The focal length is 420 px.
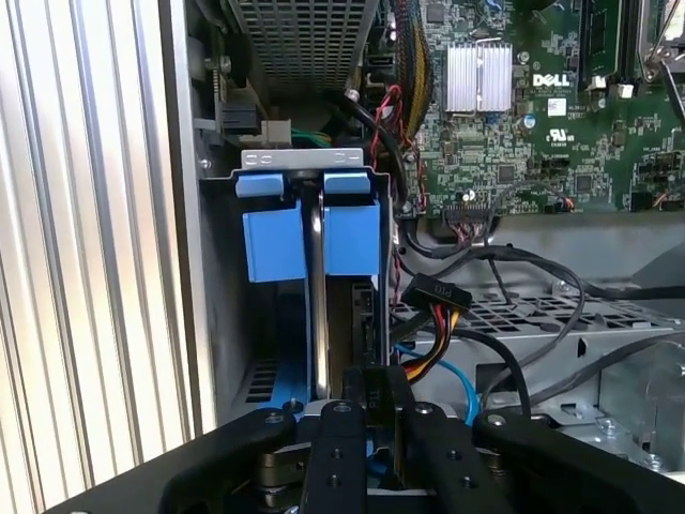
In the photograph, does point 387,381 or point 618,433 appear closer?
point 387,381

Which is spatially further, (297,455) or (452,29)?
(452,29)

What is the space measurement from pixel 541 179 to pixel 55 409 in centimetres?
40.3

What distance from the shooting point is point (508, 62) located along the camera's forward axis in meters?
0.281

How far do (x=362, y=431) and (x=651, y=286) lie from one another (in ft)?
0.834

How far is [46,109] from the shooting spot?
0.291 metres

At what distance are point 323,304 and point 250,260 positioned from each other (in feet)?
0.110

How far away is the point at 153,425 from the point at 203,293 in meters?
0.242

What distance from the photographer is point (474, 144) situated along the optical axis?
0.963ft

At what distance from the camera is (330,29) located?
17.1 cm

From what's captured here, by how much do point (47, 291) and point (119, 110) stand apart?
14.3 cm

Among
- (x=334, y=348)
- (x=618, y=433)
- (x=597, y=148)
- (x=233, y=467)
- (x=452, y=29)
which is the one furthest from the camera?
(x=597, y=148)

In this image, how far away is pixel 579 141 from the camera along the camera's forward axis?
29.9 cm

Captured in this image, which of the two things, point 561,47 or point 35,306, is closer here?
point 561,47

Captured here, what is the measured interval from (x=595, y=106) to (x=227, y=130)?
26.2 centimetres

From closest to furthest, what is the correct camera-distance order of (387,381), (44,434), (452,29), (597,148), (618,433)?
(387,381) < (618,433) < (452,29) < (597,148) < (44,434)

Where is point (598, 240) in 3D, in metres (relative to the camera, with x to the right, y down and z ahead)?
(0.197, -0.017, 0.324)

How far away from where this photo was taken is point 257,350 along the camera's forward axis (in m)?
0.275

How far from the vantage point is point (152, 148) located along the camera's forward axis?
30.1cm

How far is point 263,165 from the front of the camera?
0.502 feet

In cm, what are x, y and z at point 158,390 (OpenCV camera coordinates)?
(-14.4, 10.0, 32.7)

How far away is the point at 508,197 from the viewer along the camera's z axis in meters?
0.301

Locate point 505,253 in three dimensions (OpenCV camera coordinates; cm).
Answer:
(11.5, -0.6, 30.0)
